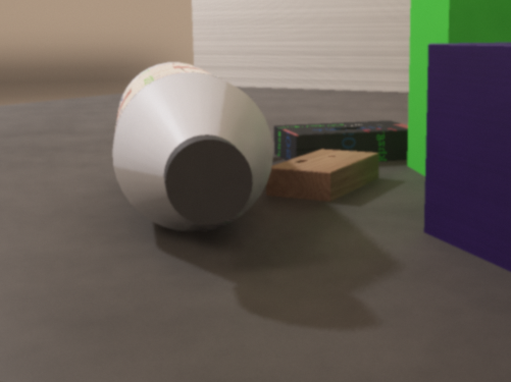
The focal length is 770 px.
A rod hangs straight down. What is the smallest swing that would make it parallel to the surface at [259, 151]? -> 6°.
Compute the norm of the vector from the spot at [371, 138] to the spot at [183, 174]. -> 0.260 metres.
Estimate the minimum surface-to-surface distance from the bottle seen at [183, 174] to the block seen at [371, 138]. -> 0.044 metres.
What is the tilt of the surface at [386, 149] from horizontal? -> 90°.
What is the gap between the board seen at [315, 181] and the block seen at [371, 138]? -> 0.029 metres.
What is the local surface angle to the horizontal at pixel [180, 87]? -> 28°.
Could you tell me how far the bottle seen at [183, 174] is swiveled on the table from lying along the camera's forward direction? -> 9°.
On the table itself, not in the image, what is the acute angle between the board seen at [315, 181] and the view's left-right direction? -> 61°.
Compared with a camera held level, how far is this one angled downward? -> 12°.
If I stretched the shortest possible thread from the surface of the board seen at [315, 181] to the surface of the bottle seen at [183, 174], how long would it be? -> 0.012 metres.
